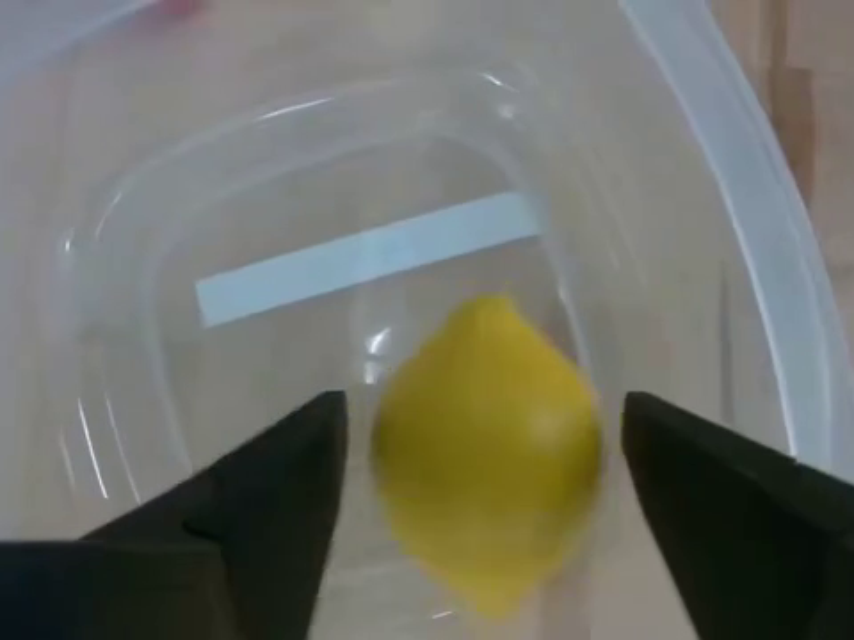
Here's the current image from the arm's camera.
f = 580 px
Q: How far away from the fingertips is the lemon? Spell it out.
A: One centimetre.
